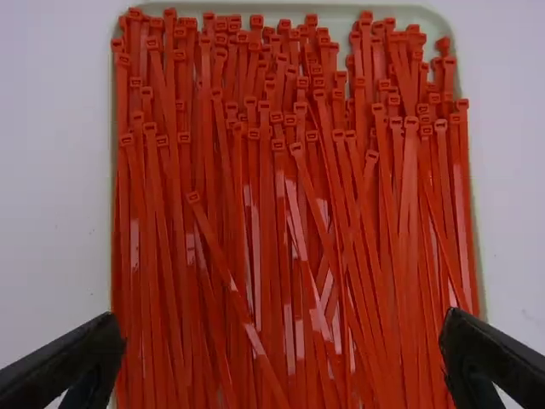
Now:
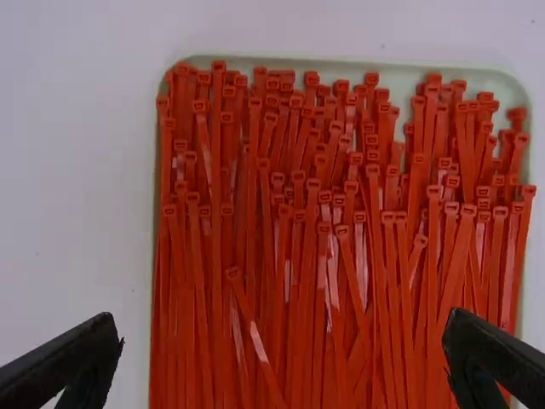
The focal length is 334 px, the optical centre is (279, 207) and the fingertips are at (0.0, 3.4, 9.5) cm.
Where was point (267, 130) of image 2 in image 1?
[218, 64]
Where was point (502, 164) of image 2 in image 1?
[437, 86]
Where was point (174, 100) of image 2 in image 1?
[128, 42]
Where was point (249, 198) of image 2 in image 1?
[205, 128]
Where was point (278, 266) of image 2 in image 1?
[237, 187]
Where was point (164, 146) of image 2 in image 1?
[120, 81]
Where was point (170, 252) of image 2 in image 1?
[129, 181]
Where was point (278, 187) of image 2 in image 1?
[232, 114]
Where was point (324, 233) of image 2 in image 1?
[278, 149]
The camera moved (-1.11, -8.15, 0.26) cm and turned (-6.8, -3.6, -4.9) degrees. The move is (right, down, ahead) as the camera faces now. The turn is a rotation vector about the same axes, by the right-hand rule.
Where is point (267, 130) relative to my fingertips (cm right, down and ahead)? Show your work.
In image 1: (218, 64)
Lens distortion: small
Without the rotation = (218, 64) rotated by (6.8, 3.6, 4.9) degrees = (251, 12)
Parallax in y = 12 - 130 = -118 px
Pixels from centre = 12 - 207 = -195 px
Depth = (focal length × move down - pixels from centre × move ahead) / parallax = (334 × (-8.15) - (-195) × 0.26) / (-118) = (-2722.1 - (-50.7)) / (-118) = -2671.4 / (-118) = 22.6 cm
Right of the camera = (x - centre x) × depth / focal length = (267 - 279) × 22.6 / 334 = -0.8 cm
Down from the camera = (y - centre y) × depth / focal length = (130 - 207) × 22.6 / 334 = -5.2 cm
From the fingertips = (right, down, depth) - fingertips = (-0.8, -5.2, 22.6) - (0.0, 3.4, 9.5) = (-0.8, -8.6, 13.1) cm
Is that point where the fingertips would close? no
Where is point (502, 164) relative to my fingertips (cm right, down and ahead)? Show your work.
In image 1: (437, 86)
Lens distortion: small
Without the rotation = (437, 86) rotated by (6.8, 3.6, 4.9) degrees = (485, 50)
Parallax in y = 50 - 164 = -114 px
Pixels from centre = 50 - 207 = -157 px
Depth = (focal length × move down - pixels from centre × move ahead) / parallax = (334 × (-8.15) - (-157) × 0.26) / (-114) = (-2722.1 - (-40.82)) / (-114) = -2681.28 / (-114) = 23.5 cm
Right of the camera ≈ 15.9 cm
Down from the camera ≈ -3.1 cm
From the fingertips = (right, down, depth) - fingertips = (15.9, -3.1, 23.5) - (0.0, 3.4, 9.5) = (15.9, -6.5, 14.0) cm
Is that point where the fingertips would close? no
